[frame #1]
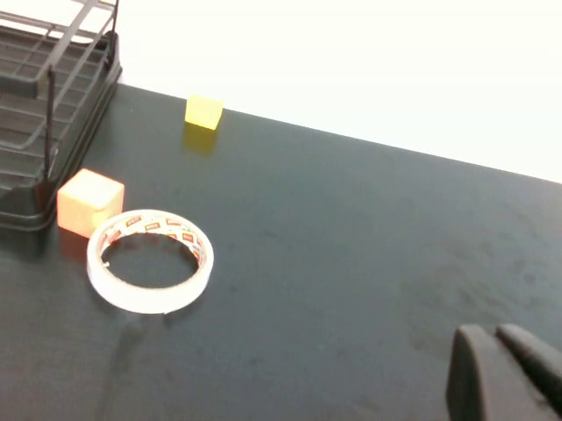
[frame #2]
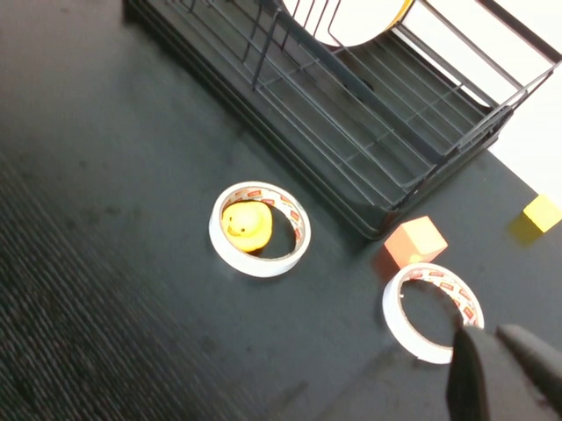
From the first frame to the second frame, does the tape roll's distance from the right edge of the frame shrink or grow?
shrink

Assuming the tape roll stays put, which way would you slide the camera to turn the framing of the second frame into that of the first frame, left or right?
right

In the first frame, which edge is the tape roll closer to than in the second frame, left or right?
left

